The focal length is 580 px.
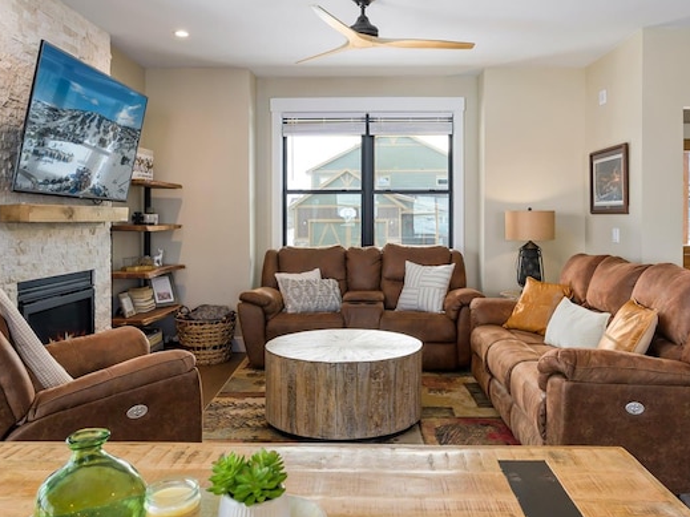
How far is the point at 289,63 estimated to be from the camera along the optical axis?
5.22 m

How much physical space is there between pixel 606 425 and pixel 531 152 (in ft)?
11.4

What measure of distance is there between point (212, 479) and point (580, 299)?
11.9ft

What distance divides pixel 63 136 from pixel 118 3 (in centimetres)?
101

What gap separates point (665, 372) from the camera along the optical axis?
2.50 m

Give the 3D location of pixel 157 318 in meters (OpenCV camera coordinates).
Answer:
(-1.56, 0.50, 4.81)

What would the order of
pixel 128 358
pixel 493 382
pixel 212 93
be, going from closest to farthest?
pixel 128 358
pixel 493 382
pixel 212 93

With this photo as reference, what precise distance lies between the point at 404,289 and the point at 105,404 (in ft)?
10.8

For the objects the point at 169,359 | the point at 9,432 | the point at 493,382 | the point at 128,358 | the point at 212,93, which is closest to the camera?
the point at 9,432

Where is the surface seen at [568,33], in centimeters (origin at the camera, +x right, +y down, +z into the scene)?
(169, -170, 439)

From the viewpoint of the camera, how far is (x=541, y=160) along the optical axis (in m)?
5.46

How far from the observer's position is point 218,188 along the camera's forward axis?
17.9ft

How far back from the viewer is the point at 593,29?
4.30m

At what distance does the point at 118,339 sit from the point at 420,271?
9.51ft

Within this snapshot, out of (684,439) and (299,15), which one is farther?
(299,15)

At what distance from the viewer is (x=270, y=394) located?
10.7ft

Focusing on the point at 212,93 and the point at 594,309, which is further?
the point at 212,93

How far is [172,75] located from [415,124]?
2380 millimetres

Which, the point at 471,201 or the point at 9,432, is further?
the point at 471,201

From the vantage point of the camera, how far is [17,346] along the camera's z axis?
2256mm

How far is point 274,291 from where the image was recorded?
501 centimetres

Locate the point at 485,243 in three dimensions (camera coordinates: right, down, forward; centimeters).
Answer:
(133, -14, 549)

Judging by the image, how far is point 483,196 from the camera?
216 inches
